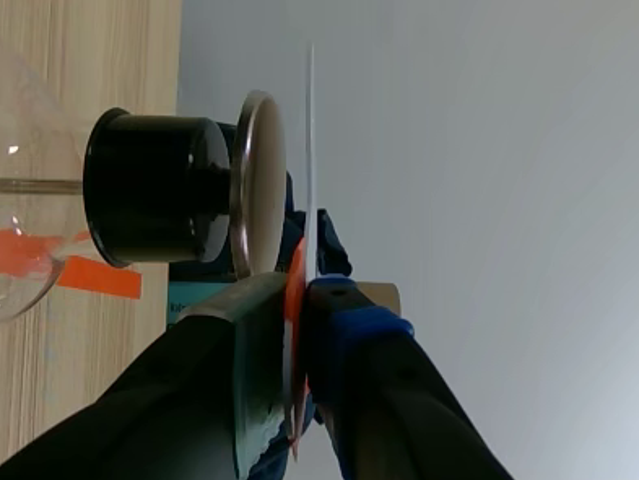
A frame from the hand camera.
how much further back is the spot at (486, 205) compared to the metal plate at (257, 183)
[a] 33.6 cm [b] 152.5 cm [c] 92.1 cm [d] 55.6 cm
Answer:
[c] 92.1 cm
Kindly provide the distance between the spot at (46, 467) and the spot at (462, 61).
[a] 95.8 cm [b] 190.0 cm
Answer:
[a] 95.8 cm
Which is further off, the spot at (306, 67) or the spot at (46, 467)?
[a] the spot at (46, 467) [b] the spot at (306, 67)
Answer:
[b] the spot at (306, 67)
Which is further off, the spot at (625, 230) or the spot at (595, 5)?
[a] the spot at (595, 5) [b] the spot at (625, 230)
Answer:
[b] the spot at (625, 230)
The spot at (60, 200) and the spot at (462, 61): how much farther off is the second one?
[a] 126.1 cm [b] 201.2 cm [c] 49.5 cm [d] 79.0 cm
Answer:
[d] 79.0 cm
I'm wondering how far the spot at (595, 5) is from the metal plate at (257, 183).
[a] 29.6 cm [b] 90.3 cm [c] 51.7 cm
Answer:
[b] 90.3 cm
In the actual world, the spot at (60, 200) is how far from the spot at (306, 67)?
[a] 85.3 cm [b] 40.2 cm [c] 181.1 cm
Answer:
[a] 85.3 cm
